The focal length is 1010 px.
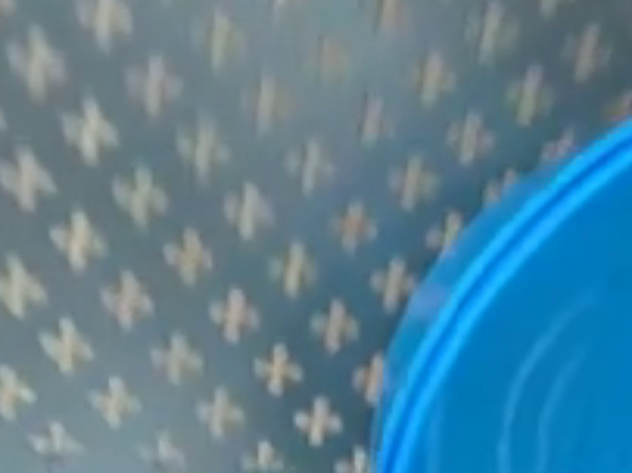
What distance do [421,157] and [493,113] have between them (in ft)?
0.042

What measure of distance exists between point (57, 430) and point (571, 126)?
0.092 meters

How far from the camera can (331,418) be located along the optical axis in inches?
6.27

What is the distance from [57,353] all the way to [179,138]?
0.120ft

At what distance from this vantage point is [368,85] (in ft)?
0.499

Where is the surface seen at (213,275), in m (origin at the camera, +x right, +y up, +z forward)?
(-0.015, -0.006, 0.153)

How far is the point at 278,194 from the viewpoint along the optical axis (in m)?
0.153

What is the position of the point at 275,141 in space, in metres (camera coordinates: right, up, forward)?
(-0.006, 0.014, 0.151)

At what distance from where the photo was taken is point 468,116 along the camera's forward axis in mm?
155

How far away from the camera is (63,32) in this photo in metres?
0.144

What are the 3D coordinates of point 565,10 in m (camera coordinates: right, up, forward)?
(0.038, 0.034, 0.155)

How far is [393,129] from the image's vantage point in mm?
154

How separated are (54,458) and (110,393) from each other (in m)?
0.013

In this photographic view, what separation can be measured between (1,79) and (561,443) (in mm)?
96

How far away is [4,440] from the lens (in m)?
0.151

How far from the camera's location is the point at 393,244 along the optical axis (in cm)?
15.6

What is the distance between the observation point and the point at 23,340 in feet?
0.490
